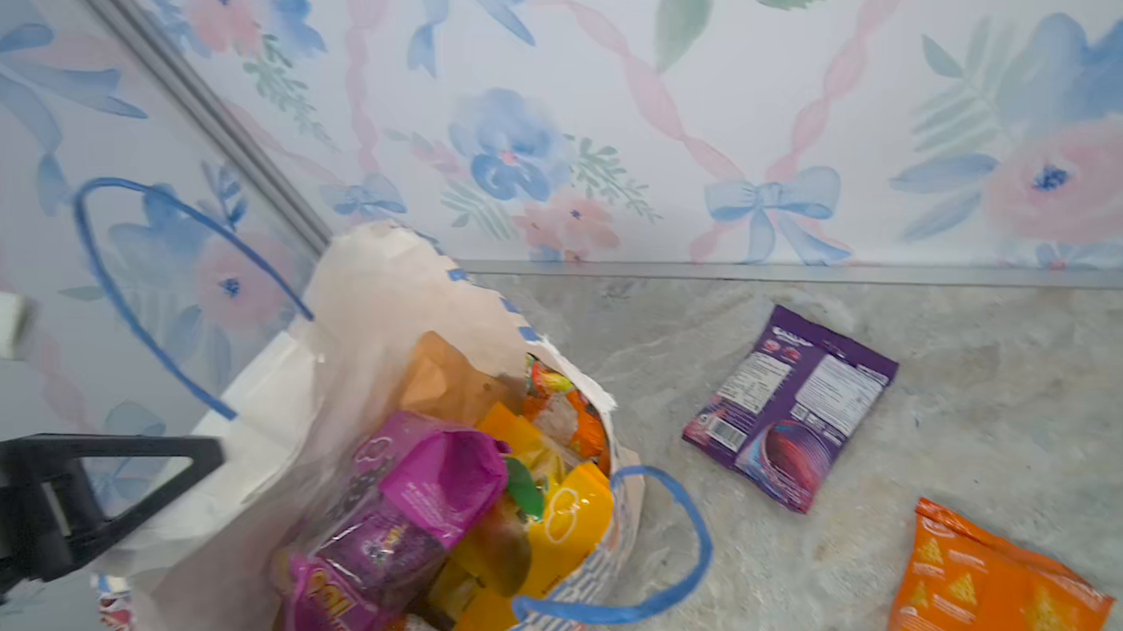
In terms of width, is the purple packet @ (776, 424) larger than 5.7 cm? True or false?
True.
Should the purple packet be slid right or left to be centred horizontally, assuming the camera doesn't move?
Left.
